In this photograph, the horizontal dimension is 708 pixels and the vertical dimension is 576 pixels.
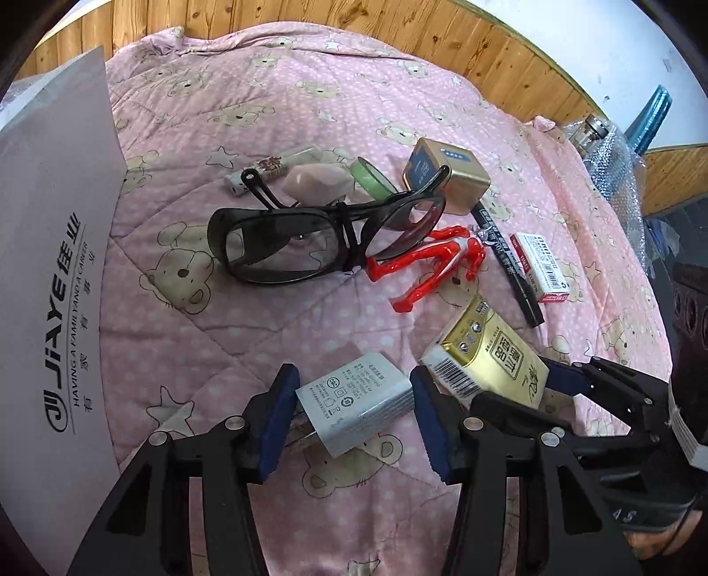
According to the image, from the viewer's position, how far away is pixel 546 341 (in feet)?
0.601

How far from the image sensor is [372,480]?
11.1 cm

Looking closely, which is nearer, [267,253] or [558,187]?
[267,253]

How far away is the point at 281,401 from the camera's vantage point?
0.092 meters

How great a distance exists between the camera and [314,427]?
0.093 metres

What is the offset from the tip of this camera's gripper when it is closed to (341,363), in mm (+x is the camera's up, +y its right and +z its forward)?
(3, -6, 5)

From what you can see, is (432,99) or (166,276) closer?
(166,276)

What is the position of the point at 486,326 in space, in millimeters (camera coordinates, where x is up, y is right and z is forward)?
(-15, 75, 140)

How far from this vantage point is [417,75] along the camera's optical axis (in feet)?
1.214

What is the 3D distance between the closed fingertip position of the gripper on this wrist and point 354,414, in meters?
0.035

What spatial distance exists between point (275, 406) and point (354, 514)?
2.86 inches

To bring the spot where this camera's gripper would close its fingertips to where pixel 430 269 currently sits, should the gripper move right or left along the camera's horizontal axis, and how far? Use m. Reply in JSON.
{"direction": "right", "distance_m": 0.053}

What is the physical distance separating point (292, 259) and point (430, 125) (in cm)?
28.7

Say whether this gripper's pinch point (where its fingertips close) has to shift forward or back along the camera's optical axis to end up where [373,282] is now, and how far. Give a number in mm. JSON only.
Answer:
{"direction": "forward", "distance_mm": 32}

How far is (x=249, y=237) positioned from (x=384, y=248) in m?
0.087

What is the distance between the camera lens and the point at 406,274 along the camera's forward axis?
172 mm

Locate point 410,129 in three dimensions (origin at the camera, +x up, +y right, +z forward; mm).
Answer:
(203, 67, 273)

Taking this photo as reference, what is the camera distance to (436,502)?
0.111 m

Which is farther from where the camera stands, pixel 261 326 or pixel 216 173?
pixel 216 173

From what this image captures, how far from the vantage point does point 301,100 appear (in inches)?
9.74

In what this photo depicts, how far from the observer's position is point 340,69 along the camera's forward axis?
0.315 metres

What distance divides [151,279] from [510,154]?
0.491 meters

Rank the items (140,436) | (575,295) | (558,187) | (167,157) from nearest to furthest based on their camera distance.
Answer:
(140,436) → (167,157) → (575,295) → (558,187)

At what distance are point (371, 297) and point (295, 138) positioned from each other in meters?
0.164

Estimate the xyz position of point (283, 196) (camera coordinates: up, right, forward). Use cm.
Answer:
(7.1, -4.8, 17.4)

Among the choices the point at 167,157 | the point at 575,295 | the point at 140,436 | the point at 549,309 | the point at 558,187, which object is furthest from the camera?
the point at 558,187

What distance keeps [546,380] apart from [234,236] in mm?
221
